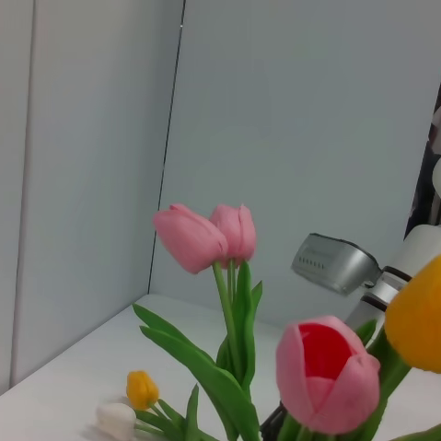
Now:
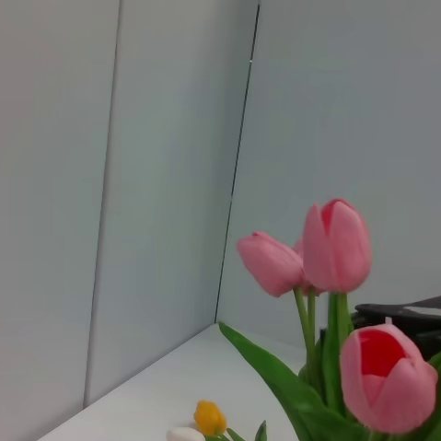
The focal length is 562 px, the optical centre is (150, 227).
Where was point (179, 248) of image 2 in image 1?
[110, 218]
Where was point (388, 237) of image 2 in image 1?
[317, 204]
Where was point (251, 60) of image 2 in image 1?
[182, 25]
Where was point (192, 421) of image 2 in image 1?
[124, 395]
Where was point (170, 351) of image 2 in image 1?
[102, 323]
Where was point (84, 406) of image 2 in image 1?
[10, 385]
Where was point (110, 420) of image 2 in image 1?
[38, 398]
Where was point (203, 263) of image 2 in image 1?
[135, 233]
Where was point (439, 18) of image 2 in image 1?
out of view
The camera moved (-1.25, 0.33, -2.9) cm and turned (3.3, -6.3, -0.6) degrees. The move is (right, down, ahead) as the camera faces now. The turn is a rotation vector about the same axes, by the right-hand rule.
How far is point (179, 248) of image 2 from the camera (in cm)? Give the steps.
In image 1: (110, 218)
Lens distortion: small
Without the rotation = (110, 218) rotated by (-3.3, 6.3, 0.6) degrees = (172, 250)
Shift in x = 172 − 179 = -7 px, too small to triangulate
Depth ≈ 90.7 cm
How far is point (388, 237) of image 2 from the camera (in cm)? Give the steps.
In image 1: (317, 204)
Lens distortion: small
Without the rotation = (317, 204) rotated by (-3.3, 6.3, 0.6) degrees = (387, 238)
Shift in x = 387 − 388 = -1 px, too small to triangulate
Depth ≈ 95.5 cm
